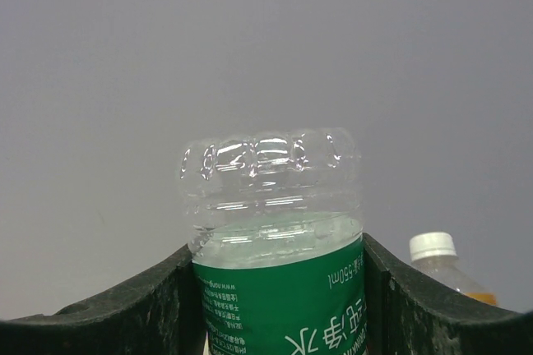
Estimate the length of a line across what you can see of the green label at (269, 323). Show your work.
Actual span ≈ 4.8 cm
Endpoints: (208, 333), (364, 309)
Span in the image = √((364 - 208)² + (333 - 309)²) = 158 px
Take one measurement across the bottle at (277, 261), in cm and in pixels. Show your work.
Actual span ≈ 5.1 cm
Endpoints: (193, 266), (362, 257)
Span in the image = √((362 - 193)² + (266 - 257)²) = 169 px
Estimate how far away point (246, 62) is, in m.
0.329
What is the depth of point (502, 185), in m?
0.378
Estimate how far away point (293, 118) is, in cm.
35.1
